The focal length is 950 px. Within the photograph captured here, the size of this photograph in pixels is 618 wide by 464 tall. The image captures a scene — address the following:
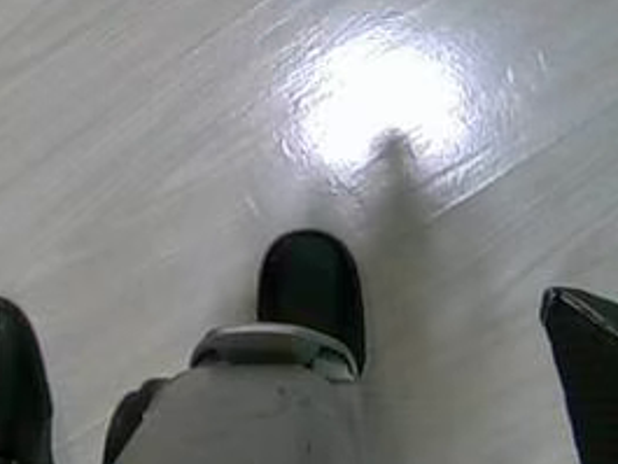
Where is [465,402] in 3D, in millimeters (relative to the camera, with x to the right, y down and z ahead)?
(100, 110, 639)

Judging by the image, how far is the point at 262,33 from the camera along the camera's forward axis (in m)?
0.629

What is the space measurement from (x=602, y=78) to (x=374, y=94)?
0.139 meters

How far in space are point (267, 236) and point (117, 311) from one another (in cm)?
11.9

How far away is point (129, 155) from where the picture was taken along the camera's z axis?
25.45 inches

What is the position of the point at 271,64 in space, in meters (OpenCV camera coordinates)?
(-0.025, -0.112, 0.626)

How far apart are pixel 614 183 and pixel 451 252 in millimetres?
108

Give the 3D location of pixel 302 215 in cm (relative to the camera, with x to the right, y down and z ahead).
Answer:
(-0.6, -1.1, 63.6)

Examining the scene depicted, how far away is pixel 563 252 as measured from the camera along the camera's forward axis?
62.3 centimetres

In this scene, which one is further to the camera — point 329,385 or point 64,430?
point 64,430

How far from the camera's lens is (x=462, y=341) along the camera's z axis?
0.636m

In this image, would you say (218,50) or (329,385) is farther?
(218,50)

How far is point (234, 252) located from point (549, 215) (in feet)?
0.670

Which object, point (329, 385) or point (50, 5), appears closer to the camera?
point (329, 385)

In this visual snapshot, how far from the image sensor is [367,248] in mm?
636

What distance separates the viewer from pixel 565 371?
11.6 cm

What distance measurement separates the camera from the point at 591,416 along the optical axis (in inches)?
4.26

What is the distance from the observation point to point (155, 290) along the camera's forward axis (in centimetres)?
65.5

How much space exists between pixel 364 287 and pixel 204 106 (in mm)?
163

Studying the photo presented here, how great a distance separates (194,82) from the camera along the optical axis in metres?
0.637

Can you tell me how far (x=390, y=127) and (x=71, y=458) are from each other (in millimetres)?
322
